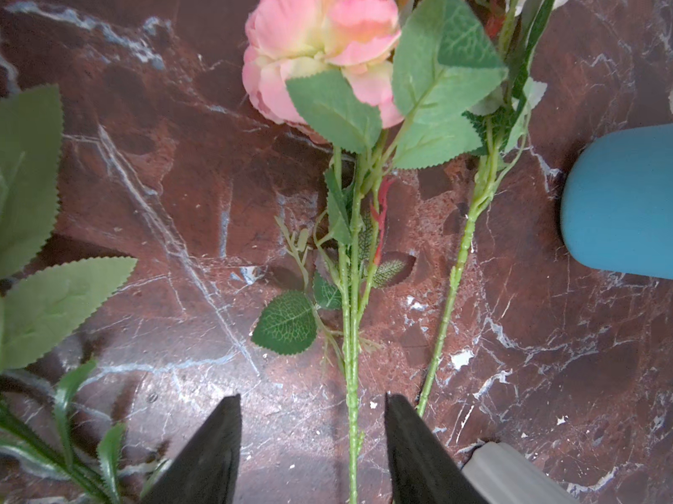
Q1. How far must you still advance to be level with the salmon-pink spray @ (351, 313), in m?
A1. approx. 0.064 m

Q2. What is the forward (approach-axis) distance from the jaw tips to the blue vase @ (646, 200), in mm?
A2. approx. 106 mm

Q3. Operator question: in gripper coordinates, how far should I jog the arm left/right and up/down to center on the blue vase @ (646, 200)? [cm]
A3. right: 20.6 cm, up: 3.5 cm

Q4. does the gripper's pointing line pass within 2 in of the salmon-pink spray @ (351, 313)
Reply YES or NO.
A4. YES

